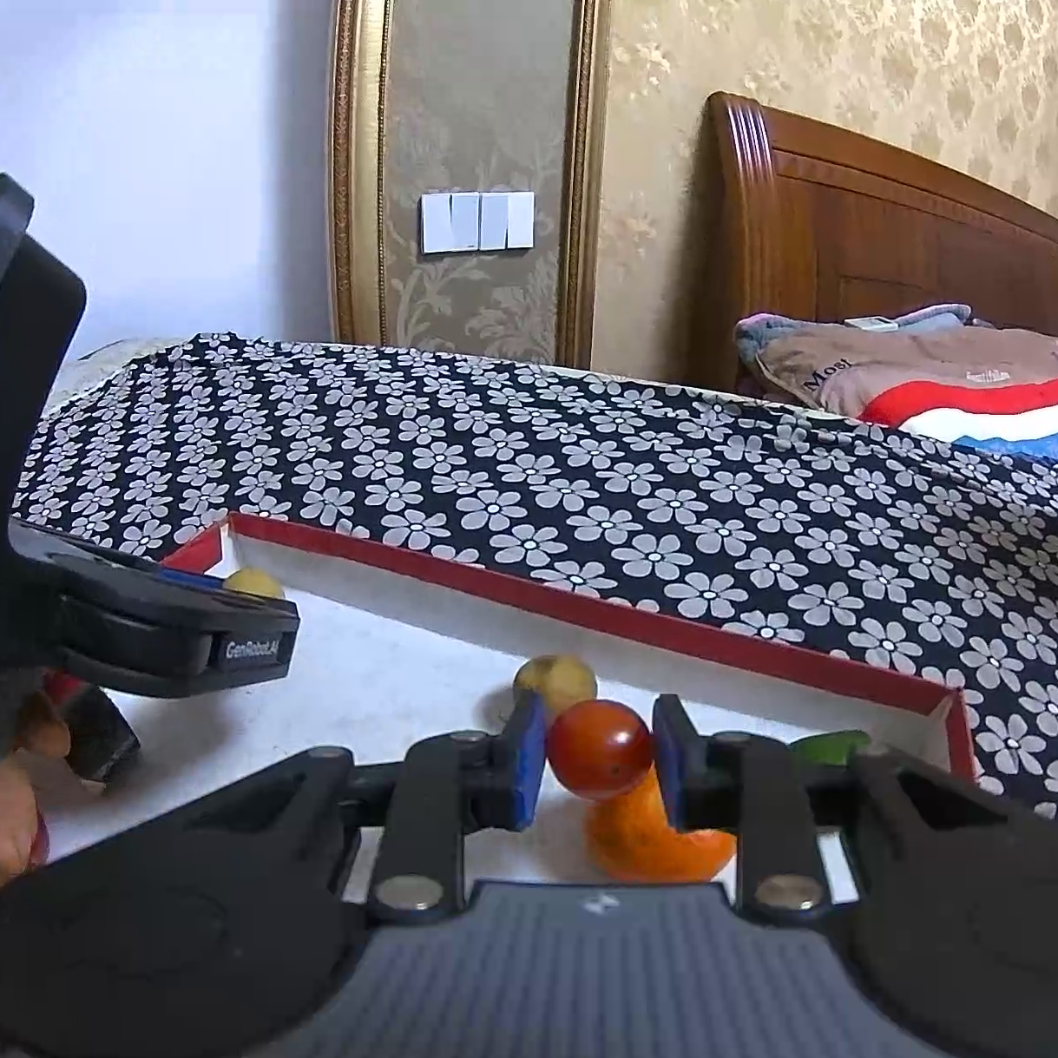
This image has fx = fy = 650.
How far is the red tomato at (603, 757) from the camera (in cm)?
14.2
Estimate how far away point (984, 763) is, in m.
0.220
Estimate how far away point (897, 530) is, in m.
0.371
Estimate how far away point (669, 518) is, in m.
0.361
